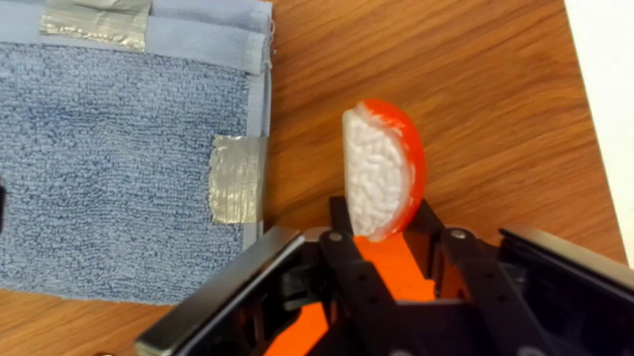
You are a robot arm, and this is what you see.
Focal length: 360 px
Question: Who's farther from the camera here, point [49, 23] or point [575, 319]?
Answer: point [49, 23]

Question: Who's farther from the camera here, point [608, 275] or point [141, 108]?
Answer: point [141, 108]

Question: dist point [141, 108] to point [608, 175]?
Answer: 269 mm

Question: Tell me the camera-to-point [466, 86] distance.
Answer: 202 mm

